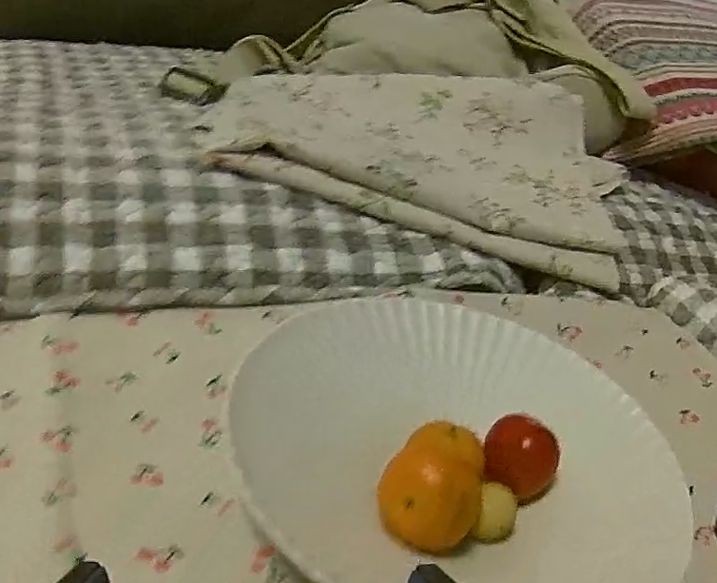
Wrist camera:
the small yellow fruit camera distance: 11.1 in.
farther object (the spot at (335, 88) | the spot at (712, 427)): The spot at (335, 88).
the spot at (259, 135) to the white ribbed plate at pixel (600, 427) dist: 10.7 in.
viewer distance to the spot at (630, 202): 23.6 in.
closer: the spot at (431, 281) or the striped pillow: The spot at (431, 281).
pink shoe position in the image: Not in this picture.
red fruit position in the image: (520, 454)
